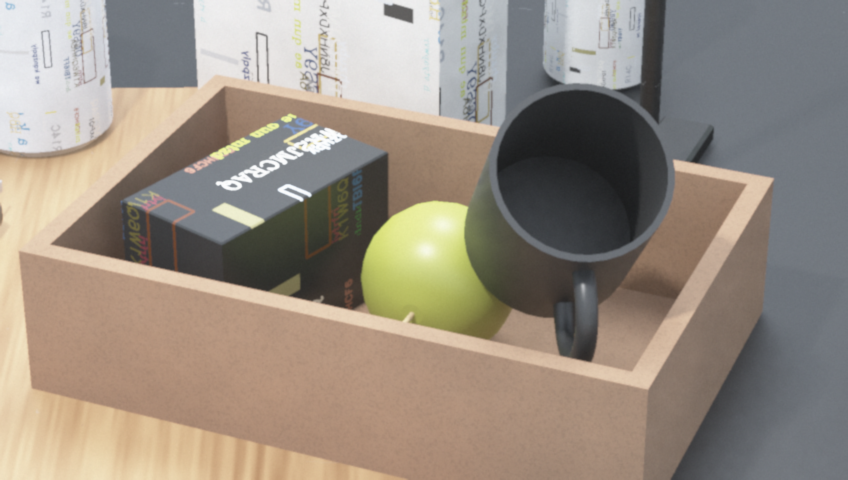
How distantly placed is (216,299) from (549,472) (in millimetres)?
166

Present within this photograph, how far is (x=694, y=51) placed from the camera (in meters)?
1.445

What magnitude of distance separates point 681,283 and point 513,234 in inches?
7.73

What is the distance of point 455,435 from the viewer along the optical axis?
1.034m

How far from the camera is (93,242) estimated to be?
3.699ft

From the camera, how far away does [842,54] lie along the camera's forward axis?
144.2 centimetres

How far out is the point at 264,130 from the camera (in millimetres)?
1175

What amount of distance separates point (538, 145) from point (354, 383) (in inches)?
5.67

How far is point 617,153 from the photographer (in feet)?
3.525

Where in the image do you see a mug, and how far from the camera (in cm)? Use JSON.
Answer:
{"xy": [568, 200], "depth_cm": 110.5}

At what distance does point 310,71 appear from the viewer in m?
1.324

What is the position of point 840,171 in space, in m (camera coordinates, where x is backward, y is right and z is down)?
(-1.311, 0.230, -0.038)

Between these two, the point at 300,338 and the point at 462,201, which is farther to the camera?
the point at 462,201

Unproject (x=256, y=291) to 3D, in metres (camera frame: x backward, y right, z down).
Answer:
(-1.051, -0.074, 0.023)

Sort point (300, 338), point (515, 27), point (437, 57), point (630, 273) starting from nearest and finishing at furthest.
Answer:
point (300, 338), point (630, 273), point (437, 57), point (515, 27)

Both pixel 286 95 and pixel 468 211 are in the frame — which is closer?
pixel 468 211

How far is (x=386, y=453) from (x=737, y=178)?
228 mm

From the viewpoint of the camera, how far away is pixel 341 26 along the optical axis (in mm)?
1297
